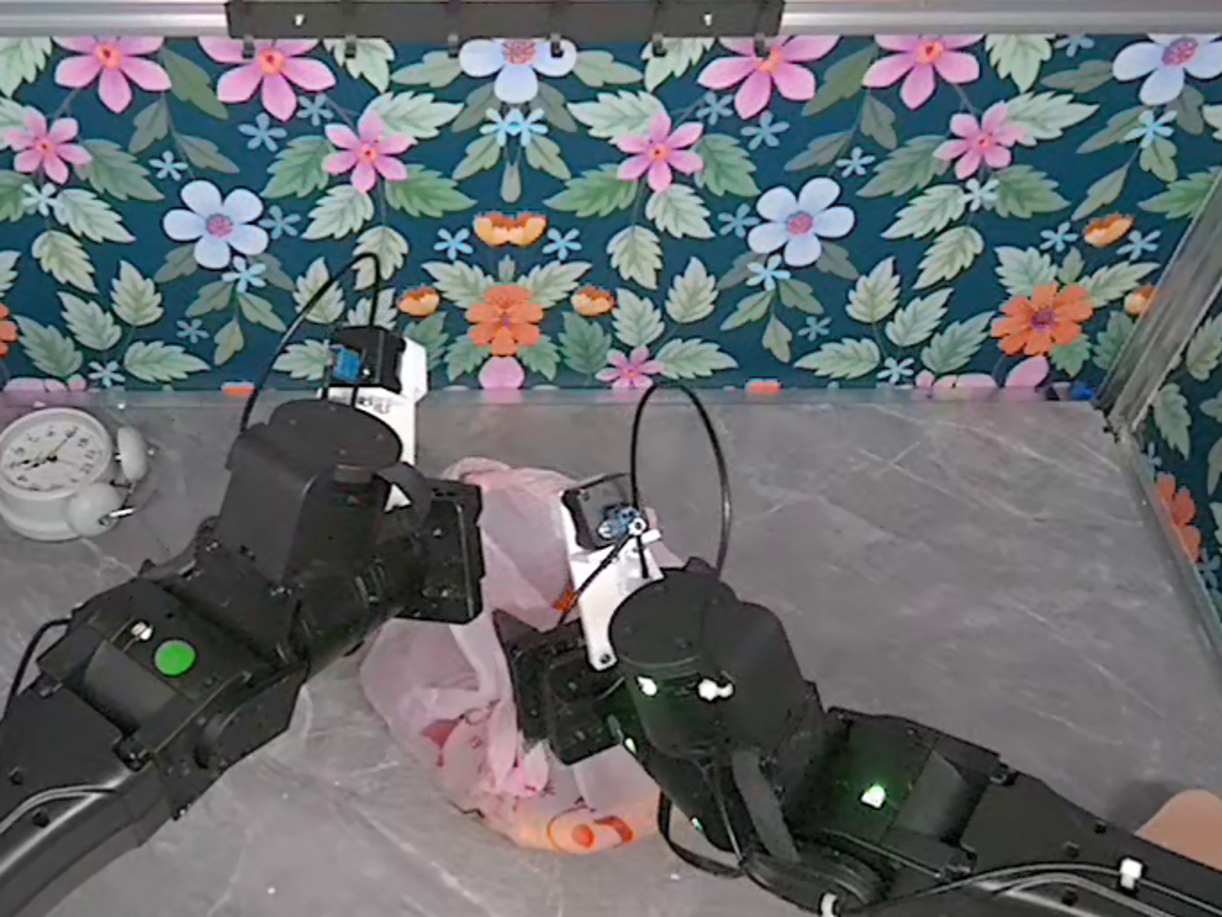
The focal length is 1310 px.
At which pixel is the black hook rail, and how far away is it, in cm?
(454, 20), 93.9 cm
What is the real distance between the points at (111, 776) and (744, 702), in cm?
24.9
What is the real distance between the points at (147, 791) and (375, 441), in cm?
16.7
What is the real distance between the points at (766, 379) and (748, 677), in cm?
77.8
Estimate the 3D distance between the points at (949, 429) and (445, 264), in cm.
49.5
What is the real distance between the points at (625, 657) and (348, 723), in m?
0.505
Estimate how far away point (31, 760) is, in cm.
47.6
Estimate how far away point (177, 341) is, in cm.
121.9
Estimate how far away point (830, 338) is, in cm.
122.3
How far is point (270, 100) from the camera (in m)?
1.029
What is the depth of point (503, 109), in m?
1.041
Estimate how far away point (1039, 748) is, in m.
0.999
